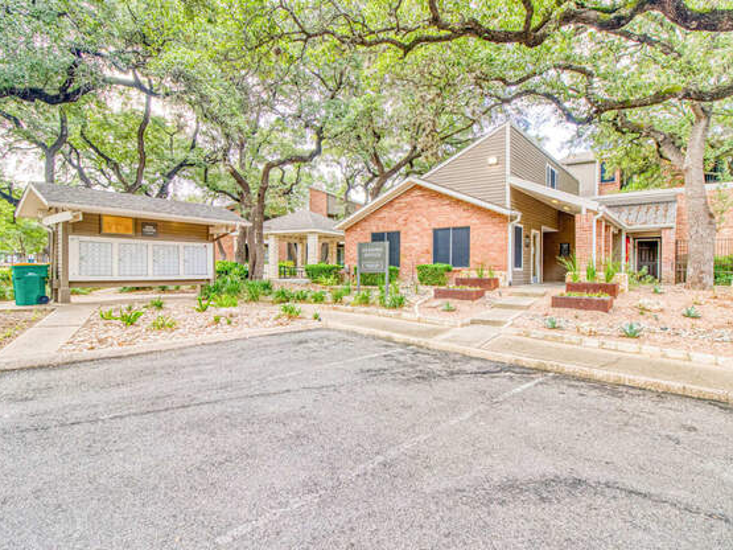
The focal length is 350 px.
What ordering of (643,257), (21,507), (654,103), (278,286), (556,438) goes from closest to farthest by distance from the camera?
(21,507), (556,438), (654,103), (278,286), (643,257)

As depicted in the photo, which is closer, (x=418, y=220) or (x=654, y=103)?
(x=654, y=103)

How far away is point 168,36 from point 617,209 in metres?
21.1

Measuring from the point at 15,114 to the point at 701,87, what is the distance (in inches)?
961

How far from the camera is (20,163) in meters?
18.5

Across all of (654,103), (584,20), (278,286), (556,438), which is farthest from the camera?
(278,286)

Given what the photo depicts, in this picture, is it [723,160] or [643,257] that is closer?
[723,160]

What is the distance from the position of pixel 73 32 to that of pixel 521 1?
11.9 metres

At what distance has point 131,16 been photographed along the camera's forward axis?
11.4 meters

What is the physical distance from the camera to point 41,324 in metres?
7.40

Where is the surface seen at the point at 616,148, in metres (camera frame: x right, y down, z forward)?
(11.41, -5.75, 15.58)

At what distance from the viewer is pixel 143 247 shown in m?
11.8

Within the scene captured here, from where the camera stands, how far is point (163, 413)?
3.59 meters

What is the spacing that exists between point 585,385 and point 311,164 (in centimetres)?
1818

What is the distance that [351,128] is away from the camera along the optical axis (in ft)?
54.6

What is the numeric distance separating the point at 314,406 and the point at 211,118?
11747 mm

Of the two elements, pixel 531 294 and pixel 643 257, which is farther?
pixel 643 257

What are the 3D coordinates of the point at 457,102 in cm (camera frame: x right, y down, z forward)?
(296, -554, 1124)

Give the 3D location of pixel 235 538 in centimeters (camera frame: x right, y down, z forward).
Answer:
(-68, 138, 189)

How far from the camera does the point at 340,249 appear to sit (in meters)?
29.3

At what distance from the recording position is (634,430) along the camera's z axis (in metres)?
3.09

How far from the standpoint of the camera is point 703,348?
17.0ft

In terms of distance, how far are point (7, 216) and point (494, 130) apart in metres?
29.6
